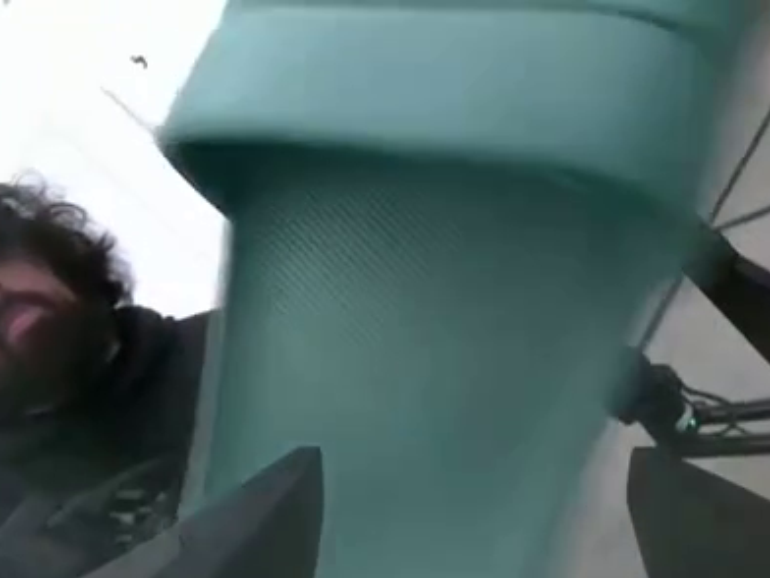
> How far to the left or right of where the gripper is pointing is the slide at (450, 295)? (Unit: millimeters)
left 5 millimetres
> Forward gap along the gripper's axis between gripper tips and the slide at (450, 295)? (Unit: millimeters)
42 millimetres
